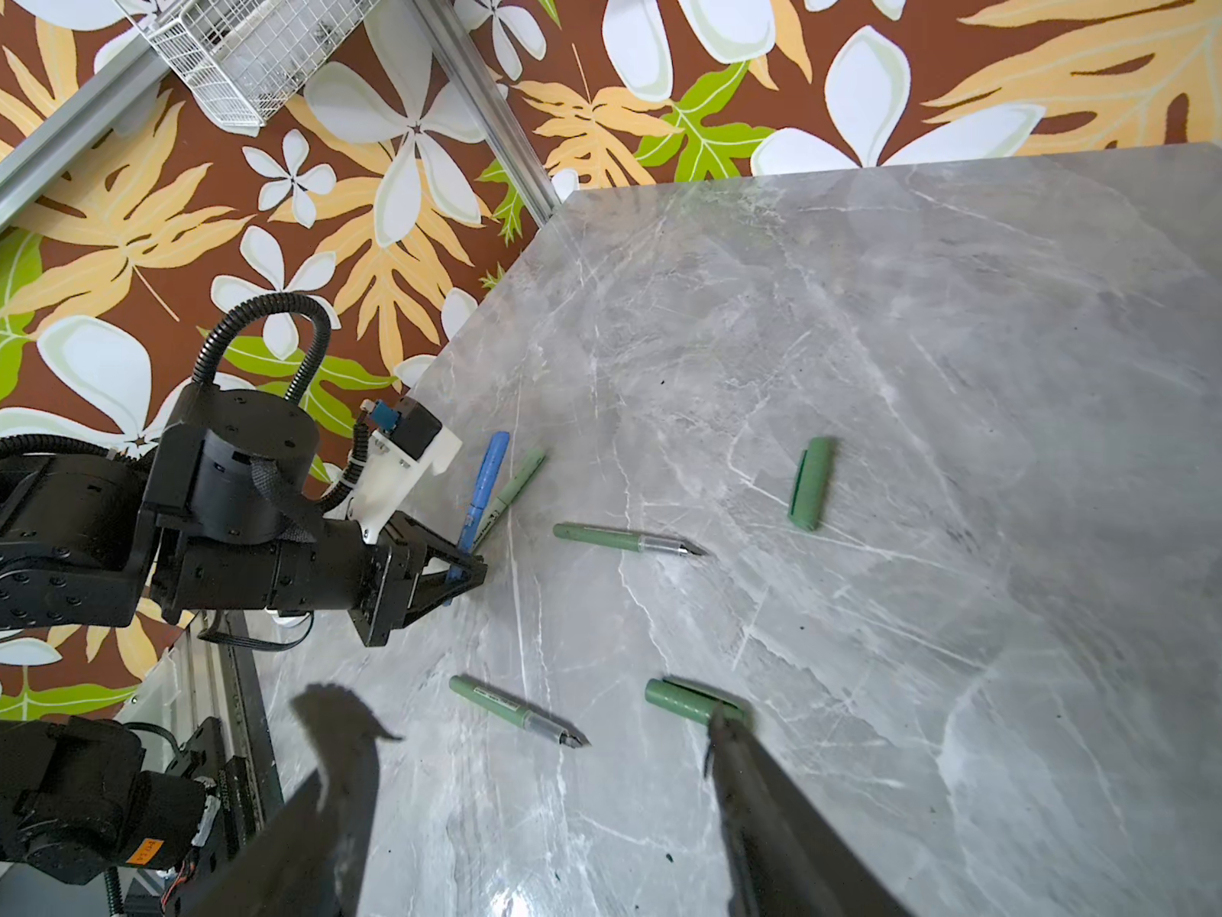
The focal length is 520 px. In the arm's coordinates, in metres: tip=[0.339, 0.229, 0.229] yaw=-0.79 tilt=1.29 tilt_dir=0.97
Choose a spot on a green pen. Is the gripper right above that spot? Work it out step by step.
Green pen: pixel (506, 708)
Where the gripper would land: (796, 884)
Offset right in the picture ≈ -0.152 m
Offset up in the picture ≈ 0.098 m
Picture right, in the arm's axes = (cos(yaw), sin(yaw)) = (cos(-0.79), sin(-0.79)) = (0.704, -0.710)
Picture up, in the arm's axes = (-sin(yaw), cos(yaw)) = (0.710, 0.704)
Move = offset right * picture right + offset up * picture up = -0.152 * (0.704, -0.710) + 0.098 * (0.710, 0.704) = (-0.037, 0.177) m
New position = tip + move = (0.339, 0.229) + (-0.037, 0.177) = (0.302, 0.406) m
Distance to move = sqrt((-0.037)^2 + 0.177^2) = 0.181 m
Lined up (within 0.02 m)? 0.181 >= 0.02, so no
